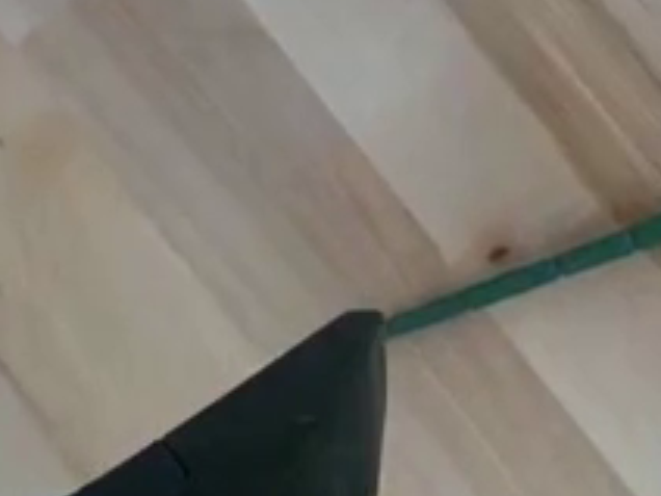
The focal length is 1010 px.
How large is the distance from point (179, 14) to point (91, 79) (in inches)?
0.90

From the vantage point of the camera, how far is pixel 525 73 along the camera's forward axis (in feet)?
0.650

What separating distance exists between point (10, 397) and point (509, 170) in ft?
0.386

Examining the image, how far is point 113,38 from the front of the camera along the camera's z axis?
21.6 centimetres

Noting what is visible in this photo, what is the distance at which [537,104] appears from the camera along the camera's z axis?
7.82 inches

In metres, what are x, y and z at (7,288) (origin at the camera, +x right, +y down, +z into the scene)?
(-0.066, 0.008, 0.230)

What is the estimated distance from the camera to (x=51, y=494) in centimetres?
23.6

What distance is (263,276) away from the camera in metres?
0.217

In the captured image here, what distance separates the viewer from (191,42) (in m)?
0.212

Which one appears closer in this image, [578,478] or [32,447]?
[578,478]

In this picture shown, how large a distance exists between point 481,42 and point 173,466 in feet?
0.471

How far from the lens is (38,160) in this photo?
0.224 m

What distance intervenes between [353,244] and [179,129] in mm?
43

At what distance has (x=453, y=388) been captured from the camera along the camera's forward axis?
0.212m

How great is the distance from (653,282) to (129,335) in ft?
0.362

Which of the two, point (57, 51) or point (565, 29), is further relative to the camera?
point (57, 51)

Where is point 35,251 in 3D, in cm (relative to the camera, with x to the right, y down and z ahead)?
(-6.0, 0.0, 22.7)

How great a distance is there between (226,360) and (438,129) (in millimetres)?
66

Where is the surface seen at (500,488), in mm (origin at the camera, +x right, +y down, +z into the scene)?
(36, 51, 214)

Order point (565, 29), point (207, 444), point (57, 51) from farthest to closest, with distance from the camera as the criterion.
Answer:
point (57, 51) → point (565, 29) → point (207, 444)

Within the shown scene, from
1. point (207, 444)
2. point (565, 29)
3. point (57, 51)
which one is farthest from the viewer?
point (57, 51)

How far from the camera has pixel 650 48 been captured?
19.1 centimetres
